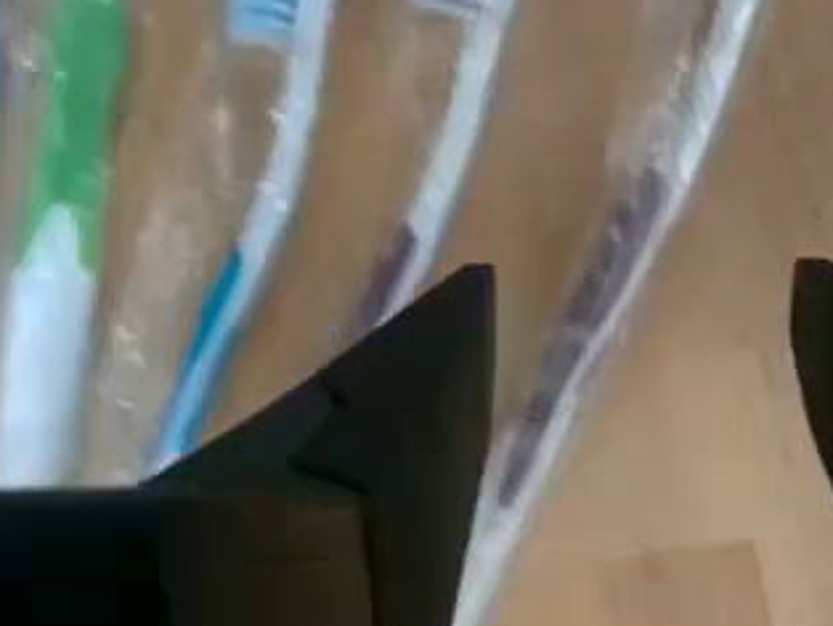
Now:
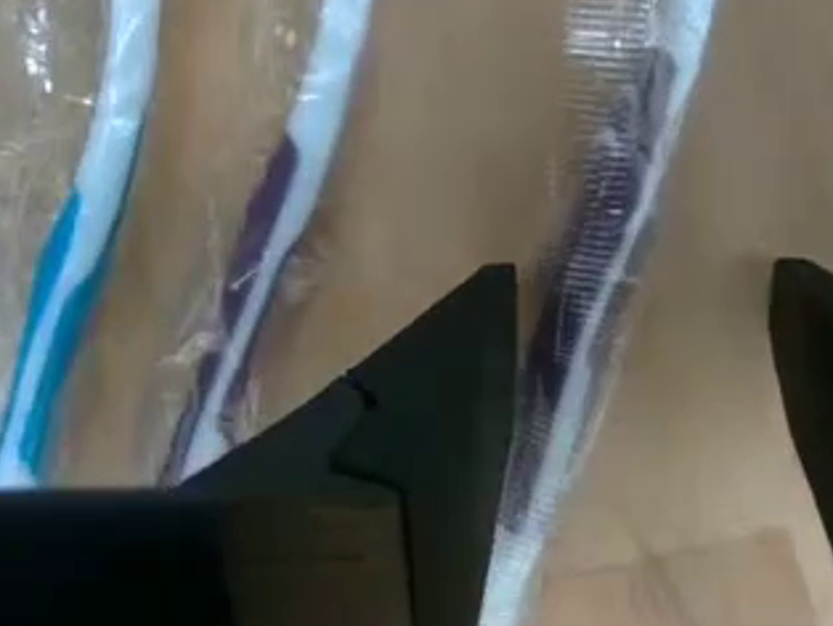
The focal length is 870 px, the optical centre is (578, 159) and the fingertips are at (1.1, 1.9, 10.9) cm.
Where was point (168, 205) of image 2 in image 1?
[306, 269]
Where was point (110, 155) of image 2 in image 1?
[266, 225]
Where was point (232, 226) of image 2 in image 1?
[360, 291]
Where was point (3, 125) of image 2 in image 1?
[187, 199]
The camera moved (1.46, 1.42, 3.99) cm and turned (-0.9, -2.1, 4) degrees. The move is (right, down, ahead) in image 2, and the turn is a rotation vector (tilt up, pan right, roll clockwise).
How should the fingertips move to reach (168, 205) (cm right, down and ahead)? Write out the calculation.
Match in image 1: (306, 269)
Lens distortion: small
Corrected for the turn = (306, 269) rotated by (0.9, 2.1, -4) degrees = (349, 271)
Parallax in x = 349 - 168 = 181 px
Pixels from centre = 349 - 578 = -229 px
Depth = (focal length × move right - pixels from centre × move ahead) / parallax = (870 × 1.46 - (-229) × 3.99) / 181 = (1270.2 - (-913.71)) / 181 = 2183.91 / 181 = 12.1 cm
Right of the camera = (x - centre x) × depth / focal length = (168 - 578) × 12.1 / 870 = -5.7 cm
Down from the camera = (y - centre y) × depth / focal length = (205 - 159) × 12.1 / 870 = 0.6 cm
From the fingertips = (right, down, depth) - fingertips = (-5.7, 0.6, 12.1) - (1.1, 1.9, 10.9) = (-6.8, -1.3, 1.2) cm
Between the fingers? no
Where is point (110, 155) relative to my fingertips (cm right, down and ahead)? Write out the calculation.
Match in image 1: (266, 225)
Lens distortion: small
Corrected for the turn = (266, 225) rotated by (0.9, 2.1, -4) degrees = (307, 231)
Parallax in x = 307 - 110 = 197 px
Pixels from centre = 307 - 578 = -271 px
Depth = (focal length × move right - pixels from centre × move ahead) / parallax = (870 × 1.46 - (-271) × 3.99) / 197 = (1270.2 - (-1081.29)) / 197 = 2351.49 / 197 = 11.9 cm
Right of the camera = (x - centre x) × depth / focal length = (110 - 578) × 11.9 / 870 = -6.4 cm
Down from the camera = (y - centre y) × depth / focal length = (155 - 159) × 11.9 / 870 = -0.1 cm
From the fingertips = (right, down, depth) - fingertips = (-6.4, -0.1, 11.9) - (1.1, 1.9, 10.9) = (-7.5, -2.0, 1.0) cm
Between the fingers? no
